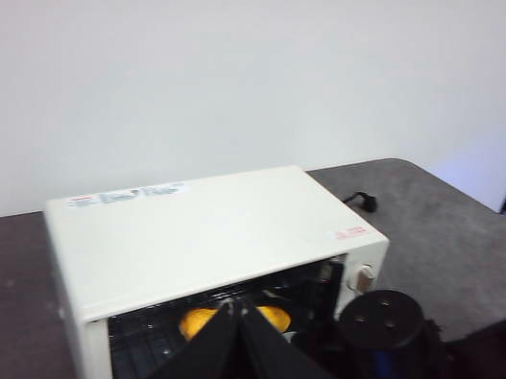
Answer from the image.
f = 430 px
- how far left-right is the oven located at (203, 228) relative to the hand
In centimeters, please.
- 4.0 cm left
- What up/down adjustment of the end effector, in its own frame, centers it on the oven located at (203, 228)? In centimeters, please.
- 10.2 cm down
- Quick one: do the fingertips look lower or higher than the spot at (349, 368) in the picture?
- higher
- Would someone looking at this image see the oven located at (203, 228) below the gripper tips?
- no
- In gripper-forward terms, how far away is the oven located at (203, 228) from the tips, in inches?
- 13.6 in
